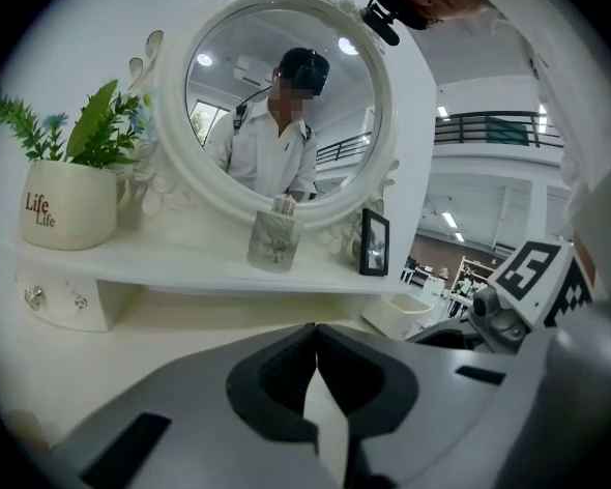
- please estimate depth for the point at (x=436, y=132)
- 196.7 centimeters
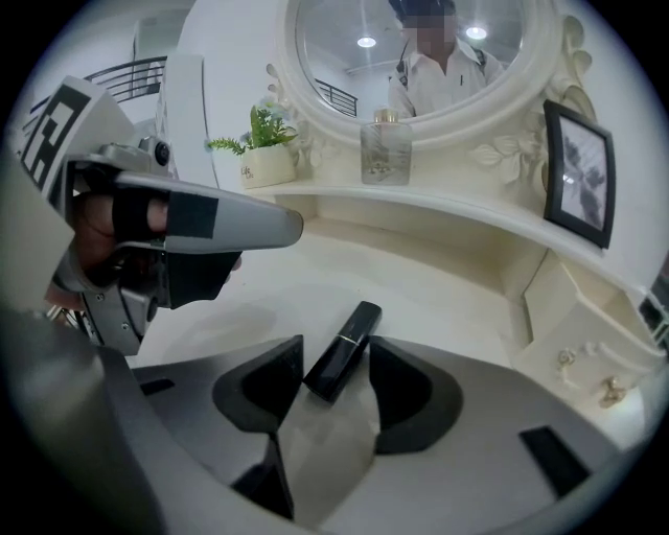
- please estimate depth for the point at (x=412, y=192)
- 14.5 centimeters
